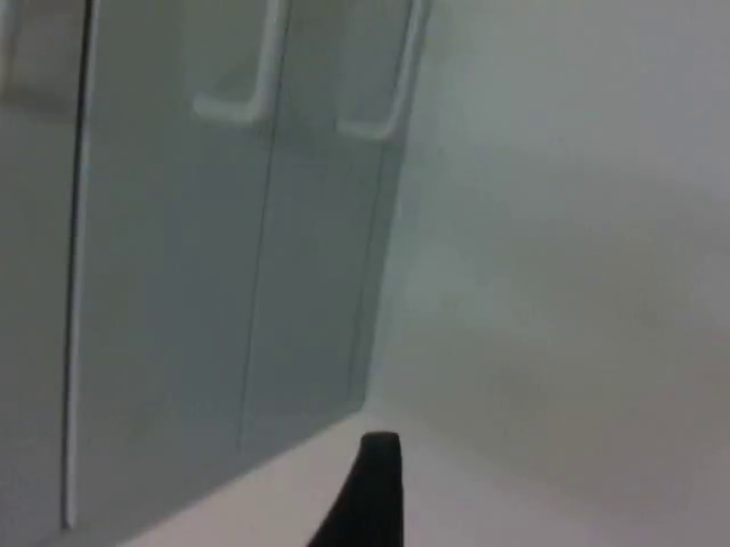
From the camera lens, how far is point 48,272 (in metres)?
0.19

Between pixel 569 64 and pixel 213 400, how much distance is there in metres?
0.20

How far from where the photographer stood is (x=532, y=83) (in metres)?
0.30

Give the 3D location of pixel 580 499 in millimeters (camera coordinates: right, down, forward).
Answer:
(90, 92, 303)

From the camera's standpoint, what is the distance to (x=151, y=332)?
230 mm

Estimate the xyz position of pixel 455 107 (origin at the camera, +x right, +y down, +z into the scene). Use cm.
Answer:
(3.9, -8.1, 31.9)

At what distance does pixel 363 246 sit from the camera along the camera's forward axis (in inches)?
12.83

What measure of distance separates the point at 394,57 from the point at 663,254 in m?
0.14

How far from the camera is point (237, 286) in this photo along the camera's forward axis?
26.0cm

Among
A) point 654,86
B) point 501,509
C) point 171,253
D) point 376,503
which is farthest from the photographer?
point 501,509

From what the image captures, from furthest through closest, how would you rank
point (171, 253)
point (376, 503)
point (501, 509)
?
point (501, 509) > point (171, 253) > point (376, 503)

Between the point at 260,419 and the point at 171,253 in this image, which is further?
the point at 260,419

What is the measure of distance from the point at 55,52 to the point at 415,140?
18.4 cm

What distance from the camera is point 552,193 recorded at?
298 millimetres

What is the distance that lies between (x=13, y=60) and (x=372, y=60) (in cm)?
15.7

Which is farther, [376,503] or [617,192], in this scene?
[617,192]

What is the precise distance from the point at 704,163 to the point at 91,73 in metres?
0.21

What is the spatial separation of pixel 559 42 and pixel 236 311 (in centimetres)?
17.2

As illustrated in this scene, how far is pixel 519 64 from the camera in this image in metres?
0.30

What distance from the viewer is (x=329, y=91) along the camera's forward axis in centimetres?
27.4

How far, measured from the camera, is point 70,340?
0.673 feet

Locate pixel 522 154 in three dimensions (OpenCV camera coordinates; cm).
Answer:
(6.6, -5.7, 30.3)
